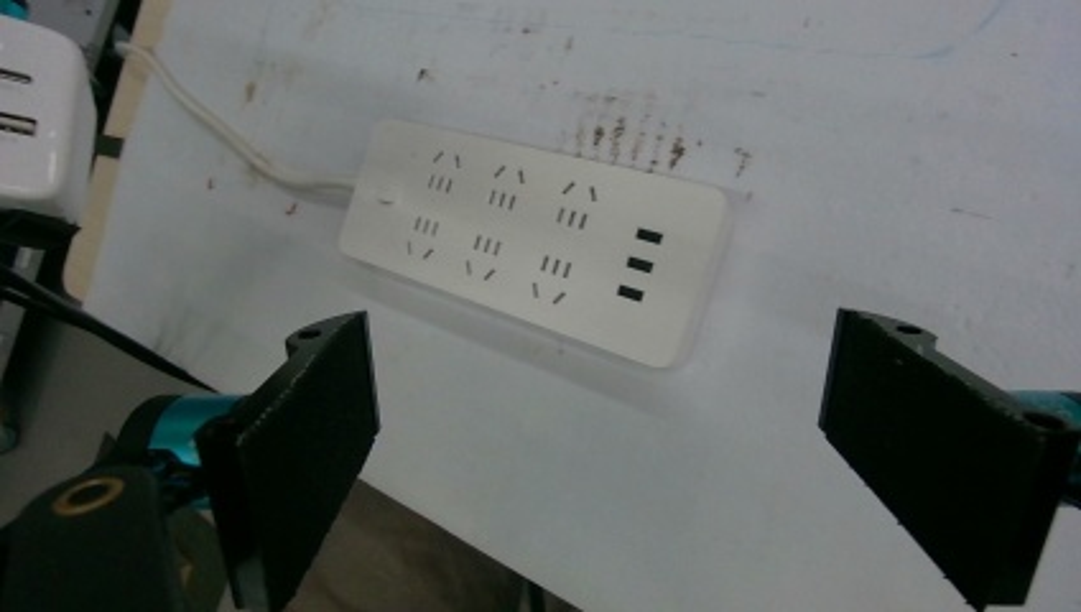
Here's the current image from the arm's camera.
Prompt: hey, in this photo is the power strip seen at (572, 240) on the left or right side of the white charger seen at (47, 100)?
Response: Right.

Prompt: Does the power strip have a width larger than 0.19 m? Write 1 for yes and 0 for no.
Response: 0

Prompt: Regarding the picture, is the white charger down or up from the power strip?
Response: Up.

Prompt: Relative to where the white charger is, is the power strip closer to the lens or farther from it?
Response: Farther.

